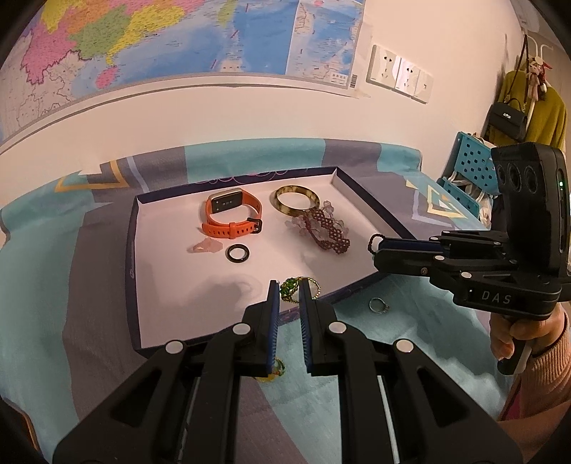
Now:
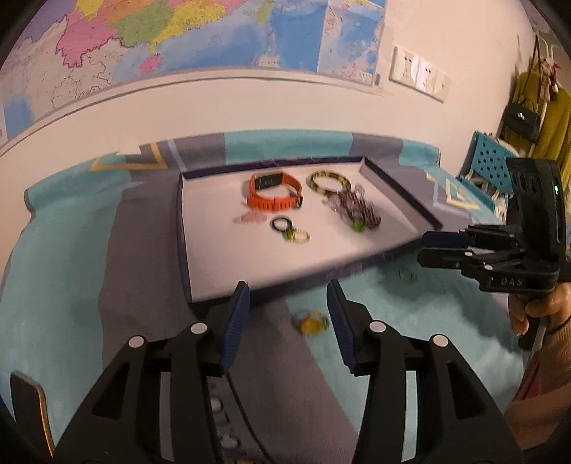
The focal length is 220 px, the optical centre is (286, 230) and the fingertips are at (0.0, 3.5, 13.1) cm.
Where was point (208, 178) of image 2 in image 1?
[165, 200]
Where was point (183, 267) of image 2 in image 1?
[132, 307]
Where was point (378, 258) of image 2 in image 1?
[346, 292]
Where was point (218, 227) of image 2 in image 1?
[172, 257]
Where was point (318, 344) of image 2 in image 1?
[273, 390]
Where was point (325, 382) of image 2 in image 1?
[281, 428]
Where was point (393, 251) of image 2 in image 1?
[363, 280]
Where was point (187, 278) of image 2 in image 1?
[135, 319]
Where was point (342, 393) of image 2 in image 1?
[299, 438]
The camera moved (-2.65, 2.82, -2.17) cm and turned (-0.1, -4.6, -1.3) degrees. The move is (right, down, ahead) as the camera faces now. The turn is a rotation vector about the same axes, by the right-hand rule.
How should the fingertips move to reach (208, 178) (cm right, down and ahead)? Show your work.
Same point in image 1: (165, 200)
Lens distortion: too large to triangulate
Depth ≈ 26.9 cm
Right of the camera ≈ -10.3 cm
Down from the camera ≈ -6.7 cm
Offset = (right, down, depth) − fingertips = (-10.3, -6.7, 26.9) − (0.0, 3.5, 13.1) = (-10.3, -10.2, 13.8) cm
Between the fingers? no
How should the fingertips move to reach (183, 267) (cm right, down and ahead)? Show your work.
Same point in image 1: (132, 307)
Lens distortion: too large to triangulate
Depth ≈ 15.5 cm
Right of the camera ≈ -8.0 cm
Down from the camera ≈ 2.9 cm
Offset = (right, down, depth) − fingertips = (-8.0, 2.9, 15.5) − (0.0, 3.5, 13.1) = (-8.0, -0.6, 2.4) cm
Between the fingers? no
